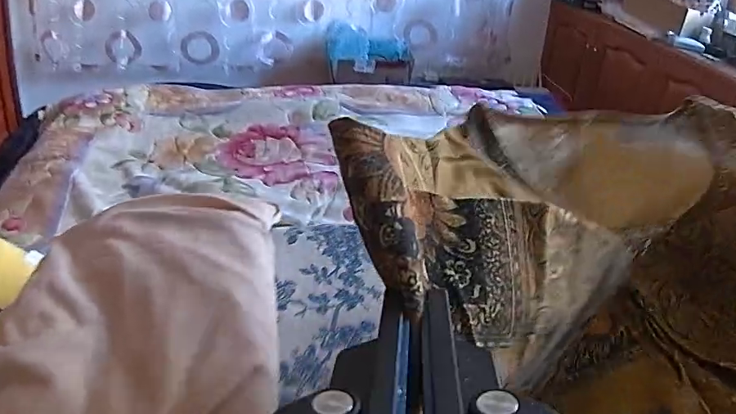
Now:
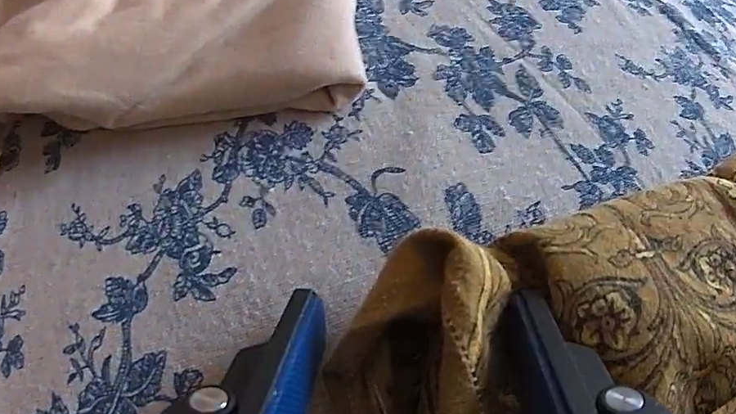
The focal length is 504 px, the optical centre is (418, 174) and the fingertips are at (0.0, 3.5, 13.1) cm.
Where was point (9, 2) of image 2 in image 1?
[1, 373]
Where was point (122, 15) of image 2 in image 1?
out of view
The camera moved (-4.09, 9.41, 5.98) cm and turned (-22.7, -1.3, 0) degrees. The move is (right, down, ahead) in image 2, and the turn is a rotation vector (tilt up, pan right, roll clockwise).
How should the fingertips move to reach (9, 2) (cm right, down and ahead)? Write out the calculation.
Same point in image 1: (1, 373)
Lens distortion: too large to triangulate
Depth by eye ≈ 14.1 cm
Right of the camera ≈ -16.2 cm
Down from the camera ≈ -6.8 cm
Offset = (right, down, depth) - fingertips = (-16.2, -6.8, 14.1) - (0.0, 3.5, 13.1) = (-16.2, -10.3, 1.0) cm
Between the fingers? no
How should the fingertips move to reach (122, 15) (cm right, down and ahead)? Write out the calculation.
Same point in image 1: out of view, so can't triangulate
Depth by eye ≈ 14.9 cm
Right of the camera ≈ -10.5 cm
Down from the camera ≈ -5.6 cm
Offset = (right, down, depth) - fingertips = (-10.5, -5.6, 14.9) - (0.0, 3.5, 13.1) = (-10.5, -9.1, 1.8) cm
Between the fingers? no
